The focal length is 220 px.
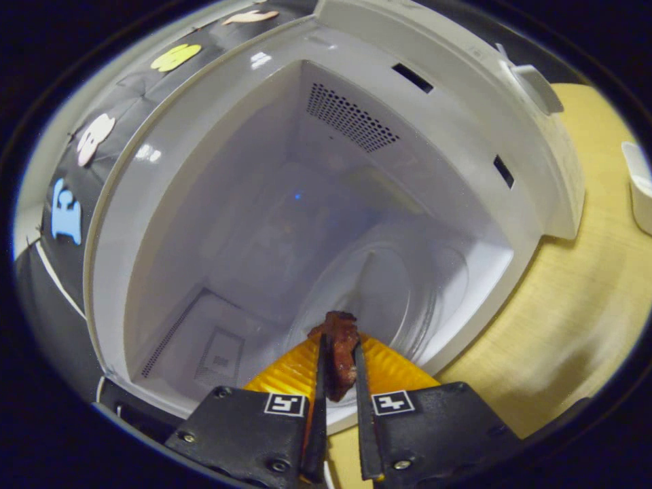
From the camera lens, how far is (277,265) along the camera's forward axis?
327 mm

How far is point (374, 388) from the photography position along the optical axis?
0.071m

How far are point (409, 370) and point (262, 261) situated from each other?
277 millimetres

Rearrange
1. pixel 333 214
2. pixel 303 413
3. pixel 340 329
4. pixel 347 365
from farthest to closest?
pixel 333 214
pixel 340 329
pixel 347 365
pixel 303 413

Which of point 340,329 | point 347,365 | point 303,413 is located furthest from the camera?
point 340,329

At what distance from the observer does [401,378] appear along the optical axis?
76 millimetres

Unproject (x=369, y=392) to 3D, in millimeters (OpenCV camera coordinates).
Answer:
(17, 67, 67)

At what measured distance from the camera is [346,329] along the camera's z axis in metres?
0.129

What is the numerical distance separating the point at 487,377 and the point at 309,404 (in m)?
0.167

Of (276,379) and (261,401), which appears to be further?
(276,379)

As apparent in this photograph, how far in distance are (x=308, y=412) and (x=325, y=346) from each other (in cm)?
6.1

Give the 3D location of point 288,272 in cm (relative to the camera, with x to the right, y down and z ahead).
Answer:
(-5.9, 5.0, 33.3)

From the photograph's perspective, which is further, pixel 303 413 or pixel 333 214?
pixel 333 214

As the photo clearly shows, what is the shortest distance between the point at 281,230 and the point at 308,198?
0.214 ft

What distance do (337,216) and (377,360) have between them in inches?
9.65

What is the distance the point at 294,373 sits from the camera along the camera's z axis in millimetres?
85

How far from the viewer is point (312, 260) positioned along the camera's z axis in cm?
33.1

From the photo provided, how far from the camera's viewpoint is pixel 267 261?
322mm

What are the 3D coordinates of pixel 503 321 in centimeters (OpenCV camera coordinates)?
(15.9, 7.7, 13.4)

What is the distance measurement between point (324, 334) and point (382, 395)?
72mm

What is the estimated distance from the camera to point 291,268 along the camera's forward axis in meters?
0.332

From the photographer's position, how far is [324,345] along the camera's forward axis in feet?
0.386

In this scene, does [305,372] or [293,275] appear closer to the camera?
[305,372]
